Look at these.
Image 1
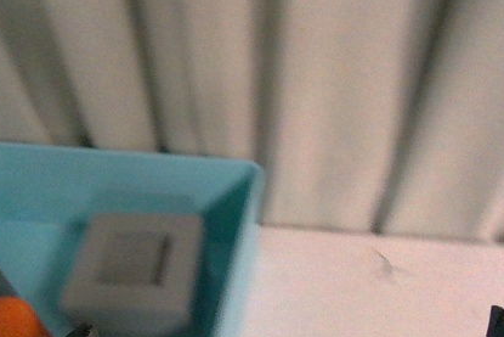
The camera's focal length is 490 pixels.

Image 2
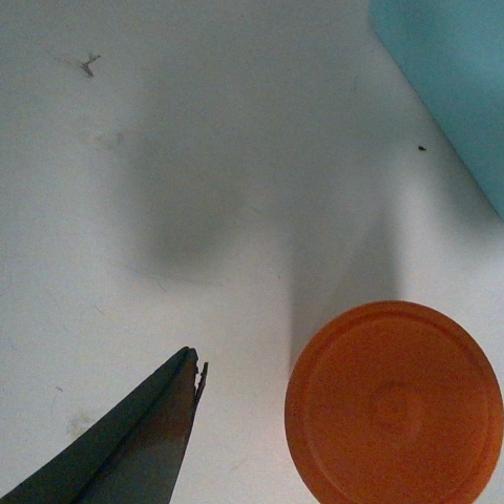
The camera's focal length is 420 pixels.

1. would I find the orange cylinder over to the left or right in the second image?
right
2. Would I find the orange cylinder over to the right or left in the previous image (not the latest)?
left
